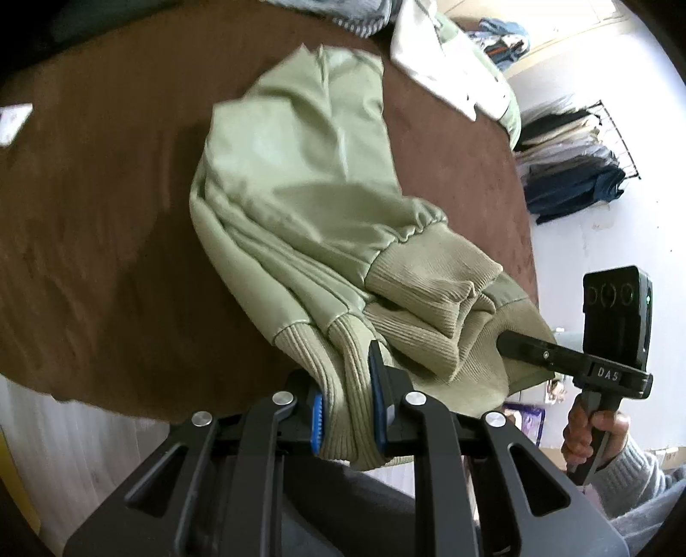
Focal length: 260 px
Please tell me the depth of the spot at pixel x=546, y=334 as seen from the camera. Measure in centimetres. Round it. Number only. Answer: 15
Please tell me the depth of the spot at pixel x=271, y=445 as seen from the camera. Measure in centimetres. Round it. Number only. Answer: 6
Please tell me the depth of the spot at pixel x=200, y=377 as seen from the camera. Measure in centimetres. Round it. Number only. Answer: 22
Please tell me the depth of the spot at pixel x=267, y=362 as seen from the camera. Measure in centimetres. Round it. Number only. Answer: 26
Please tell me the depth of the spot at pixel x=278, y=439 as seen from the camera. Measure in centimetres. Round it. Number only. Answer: 6
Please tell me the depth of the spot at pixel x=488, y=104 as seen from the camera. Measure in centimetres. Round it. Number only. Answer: 72
